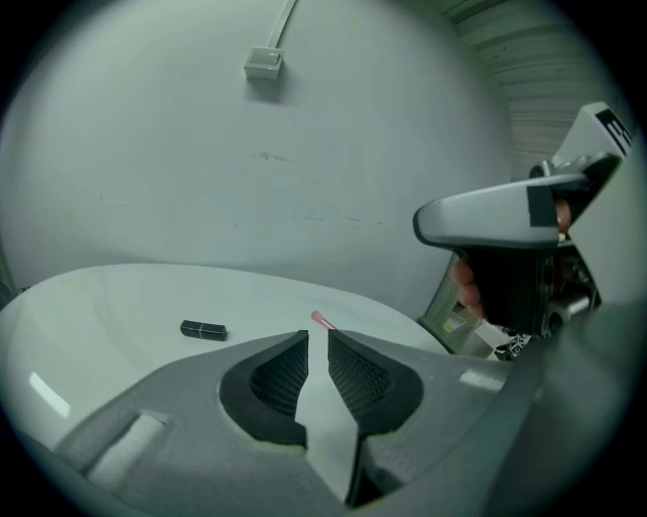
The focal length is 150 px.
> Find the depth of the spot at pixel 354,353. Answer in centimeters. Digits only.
7.6
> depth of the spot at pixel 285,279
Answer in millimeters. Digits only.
421
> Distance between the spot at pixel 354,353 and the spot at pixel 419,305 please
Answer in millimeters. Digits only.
922
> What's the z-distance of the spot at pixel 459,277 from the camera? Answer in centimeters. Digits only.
8.4
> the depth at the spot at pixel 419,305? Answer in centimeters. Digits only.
77.9
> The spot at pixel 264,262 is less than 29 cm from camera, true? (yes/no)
No.
